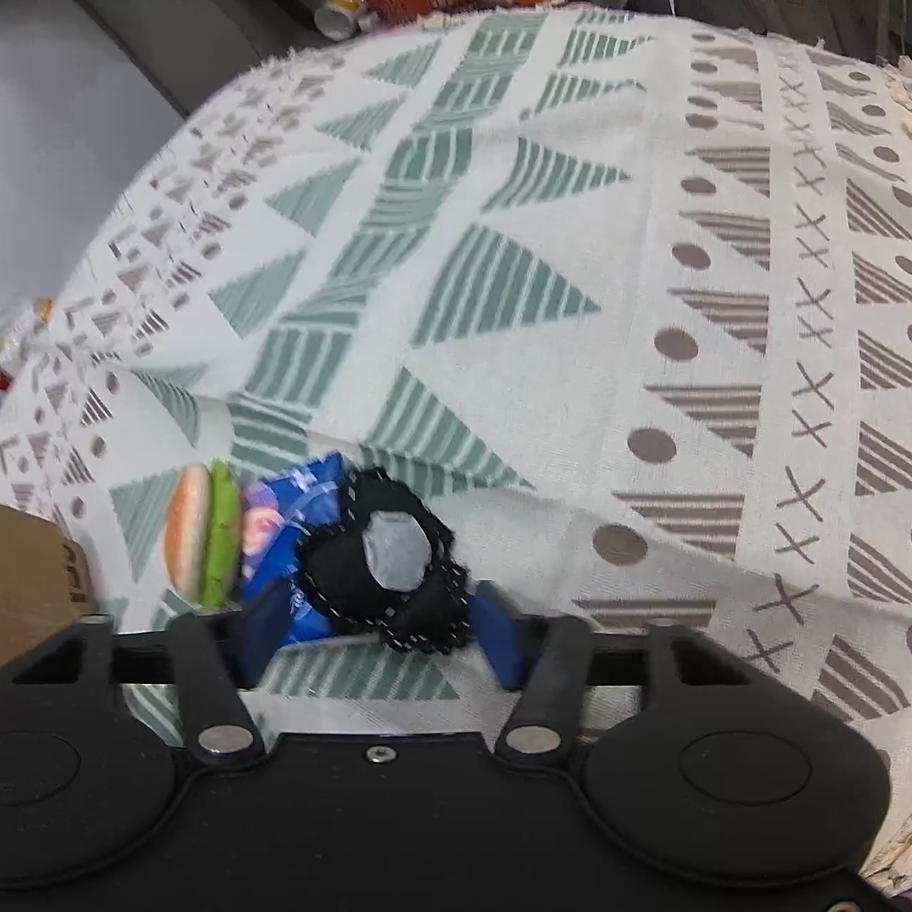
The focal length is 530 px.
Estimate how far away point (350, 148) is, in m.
0.315
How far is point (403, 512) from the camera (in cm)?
17.5
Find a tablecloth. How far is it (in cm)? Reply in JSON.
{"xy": [576, 211], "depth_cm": 20.7}
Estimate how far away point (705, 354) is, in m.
0.168
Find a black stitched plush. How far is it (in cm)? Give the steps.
Position in the image: (386, 562)
Endpoints: (337, 523), (458, 647)
Apparent size = √((458 − 337)² + (647 − 523)²) = 173 px
Real size ≈ 5.7 cm
Depth = focal length × real size ÷ apparent size = 530 × 5.7 ÷ 173 = 17.5 cm
